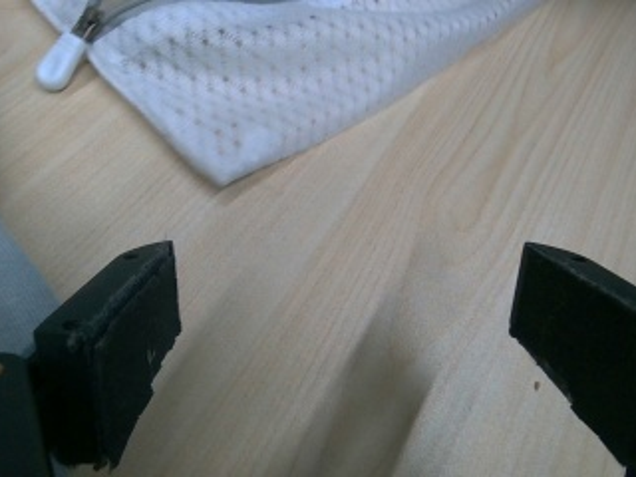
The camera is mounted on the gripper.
1. The point at (485, 66) vs the point at (195, 203), which is nearer the lens? Answer in a sentence.
The point at (195, 203) is closer to the camera.
2. What depth would a depth sensor at the camera report for the point at (271, 98)? Tell me briefly.
15.2 cm, roughly.
3. Camera-to-point at (213, 56) range? Answer in a sentence.
That's 14.9 cm.
4. How much farther away does the point at (561, 26) sit than the point at (360, 289)? Tell me briefly.
About 7.7 cm further away.
5. camera to the point at (201, 106) distance pls
Tell me briefly.
Around 14.4 cm.
6. Between the point at (201, 106) and the point at (195, 203), how far is it? Tell me briefly.
3.7 cm or so.
7. If you measured straight from the point at (485, 66) to the point at (360, 289) with a ruler, what would you get? Tell me briefly.
Looks like 11.9 cm.
